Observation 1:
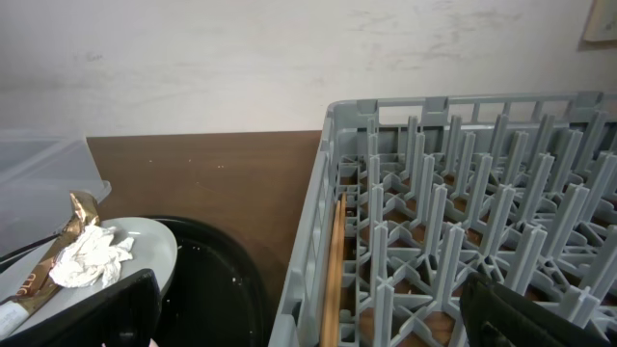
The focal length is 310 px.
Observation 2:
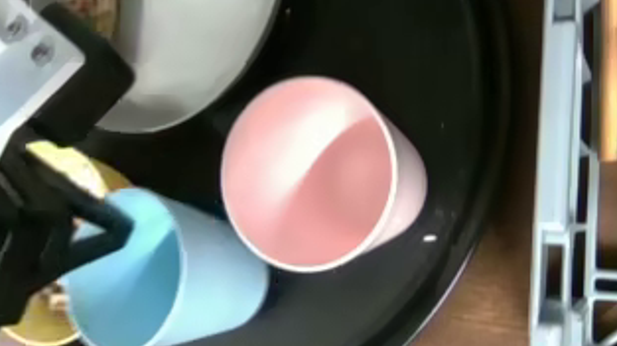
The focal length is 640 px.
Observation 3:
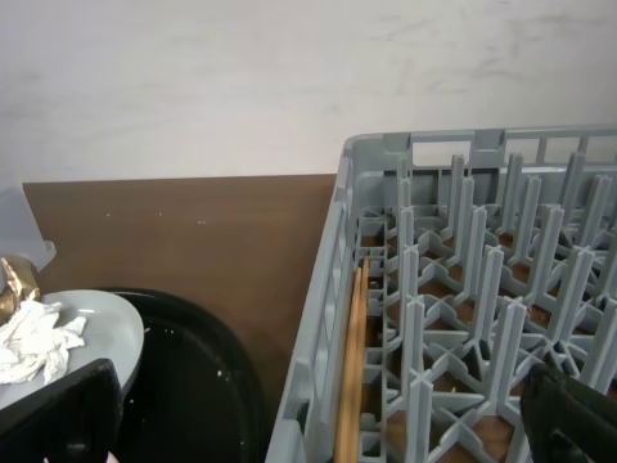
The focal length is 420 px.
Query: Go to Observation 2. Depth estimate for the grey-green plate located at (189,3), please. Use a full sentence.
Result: The range from the camera to the grey-green plate located at (189,3) is 386 millimetres.
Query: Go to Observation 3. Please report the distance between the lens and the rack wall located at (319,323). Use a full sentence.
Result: The z-distance from the camera to the rack wall located at (319,323) is 214 millimetres.
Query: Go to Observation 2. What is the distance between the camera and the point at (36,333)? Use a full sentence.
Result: From the lens, the point at (36,333) is about 371 millimetres away.
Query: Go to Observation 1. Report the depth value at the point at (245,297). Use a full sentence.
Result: Measured from the camera, the point at (245,297) is 298 millimetres away.
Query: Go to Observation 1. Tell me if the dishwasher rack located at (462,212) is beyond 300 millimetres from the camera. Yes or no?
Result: Yes
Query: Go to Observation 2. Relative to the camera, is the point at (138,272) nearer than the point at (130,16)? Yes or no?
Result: Yes
